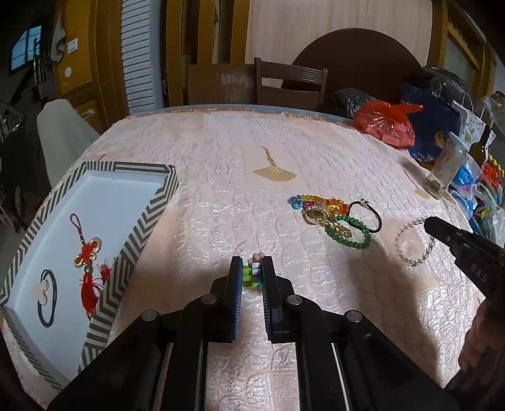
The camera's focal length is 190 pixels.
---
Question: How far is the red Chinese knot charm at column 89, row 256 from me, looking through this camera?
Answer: The distance from the camera to the red Chinese knot charm at column 89, row 256 comes out to 179 mm.

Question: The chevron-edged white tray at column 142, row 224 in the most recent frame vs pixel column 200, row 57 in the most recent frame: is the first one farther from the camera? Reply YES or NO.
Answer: NO

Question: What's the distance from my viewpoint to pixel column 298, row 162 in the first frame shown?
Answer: Pixel column 298, row 162 in the first frame shown is at a depth of 356 mm.

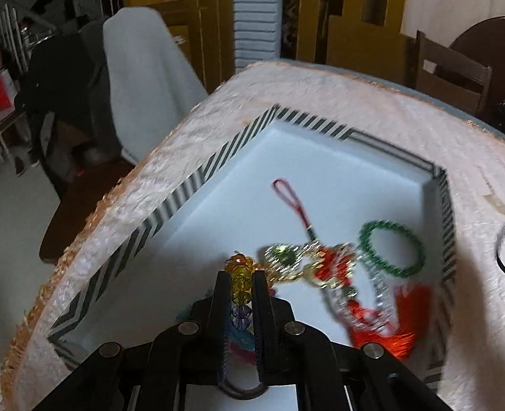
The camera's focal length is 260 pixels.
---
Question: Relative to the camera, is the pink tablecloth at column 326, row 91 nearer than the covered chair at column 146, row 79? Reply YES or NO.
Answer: YES

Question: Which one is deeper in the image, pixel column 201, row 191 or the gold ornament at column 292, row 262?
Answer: When the gold ornament at column 292, row 262 and pixel column 201, row 191 are compared by camera distance, the farther is pixel column 201, row 191.

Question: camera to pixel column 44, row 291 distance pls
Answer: The camera sees pixel column 44, row 291 at a depth of 160 mm.

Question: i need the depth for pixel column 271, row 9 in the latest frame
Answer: Seen from the camera, pixel column 271, row 9 in the latest frame lies at a depth of 832 mm.

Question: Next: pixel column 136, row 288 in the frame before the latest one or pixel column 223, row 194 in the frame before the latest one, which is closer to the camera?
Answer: Of the two, pixel column 136, row 288 in the frame before the latest one and pixel column 223, row 194 in the frame before the latest one, the one nearest the camera is pixel column 136, row 288 in the frame before the latest one.

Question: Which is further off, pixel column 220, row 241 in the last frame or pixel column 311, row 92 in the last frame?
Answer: Of pixel column 220, row 241 in the last frame and pixel column 311, row 92 in the last frame, the more remote from the camera is pixel column 311, row 92 in the last frame.

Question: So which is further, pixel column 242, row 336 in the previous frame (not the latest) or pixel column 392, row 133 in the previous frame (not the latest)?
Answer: When pixel column 242, row 336 in the previous frame (not the latest) and pixel column 392, row 133 in the previous frame (not the latest) are compared by camera distance, the farther is pixel column 392, row 133 in the previous frame (not the latest).

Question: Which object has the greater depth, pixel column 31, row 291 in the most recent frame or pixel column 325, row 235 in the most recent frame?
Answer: Between pixel column 31, row 291 in the most recent frame and pixel column 325, row 235 in the most recent frame, the object deeper in the scene is pixel column 31, row 291 in the most recent frame.

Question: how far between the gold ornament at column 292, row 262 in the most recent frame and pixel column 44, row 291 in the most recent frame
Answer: The estimated distance from pixel column 44, row 291 in the most recent frame to the gold ornament at column 292, row 262 in the most recent frame is 213 mm.

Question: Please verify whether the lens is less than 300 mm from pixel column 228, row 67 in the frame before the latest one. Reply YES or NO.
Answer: NO

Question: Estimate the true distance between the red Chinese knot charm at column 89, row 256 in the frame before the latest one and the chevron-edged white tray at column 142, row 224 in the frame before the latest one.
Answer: The red Chinese knot charm at column 89, row 256 in the frame before the latest one and the chevron-edged white tray at column 142, row 224 in the frame before the latest one sit about 99 mm from each other.

